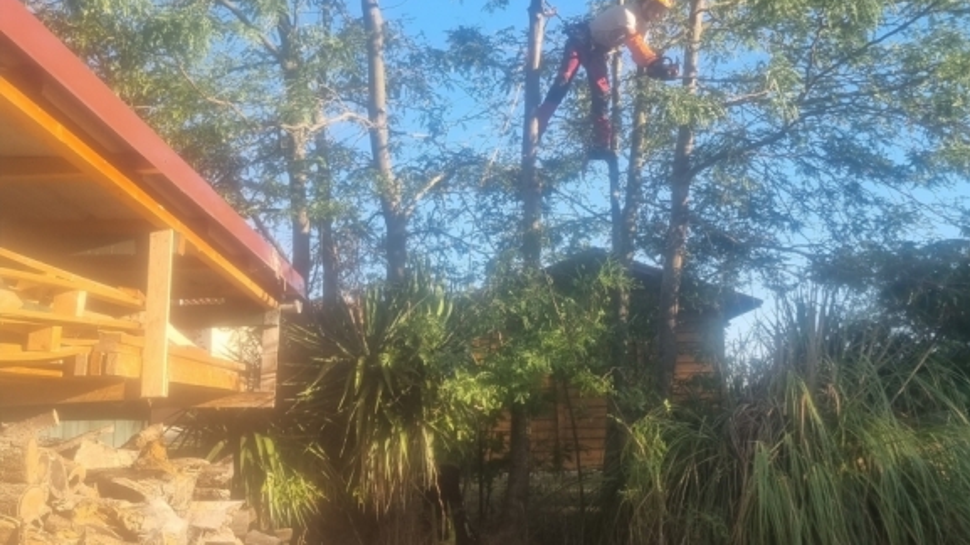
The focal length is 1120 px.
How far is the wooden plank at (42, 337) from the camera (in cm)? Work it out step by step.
Opposite edges: (27, 338), (61, 338)
Physical size ~ 17.9 cm
Size in the image = 61 - 27 = 34 px
Depth = focal length * physical size / size in the image = 1120 * 17.9 / 34 = 589.6 cm
